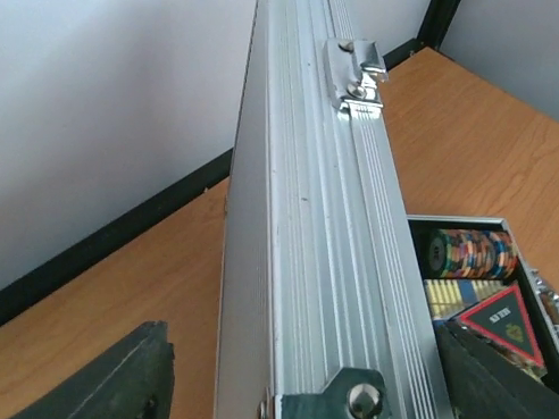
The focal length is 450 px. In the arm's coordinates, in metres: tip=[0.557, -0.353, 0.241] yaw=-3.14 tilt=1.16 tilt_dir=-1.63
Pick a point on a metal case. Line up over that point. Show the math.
Metal case: at (326, 333)
Where the gripper would land: (300, 352)
Offset right in the image ~ 0.002 m
Offset up in the image ~ -0.003 m
Image right, in the arm's axes = (cos(yaw), sin(yaw)) = (cos(-3.14), sin(-3.14)) = (-1.000, -0.002)
Image up, in the arm's axes = (-sin(yaw), cos(yaw)) = (0.002, -1.000)
Move = offset right * image right + offset up * image up = 0.002 * (-1.000, -0.002) + (-0.003) * (0.002, -1.000) = (-0.002, 0.003) m
Goal = tip + move = (0.557, -0.353) + (-0.002, 0.003) = (0.555, -0.350) m
Length of the move = sqrt((-0.002)**2 + 0.003**2) = 0.004 m
Already lined up (within 0.02 m)? 0.004 < 0.02, so yes
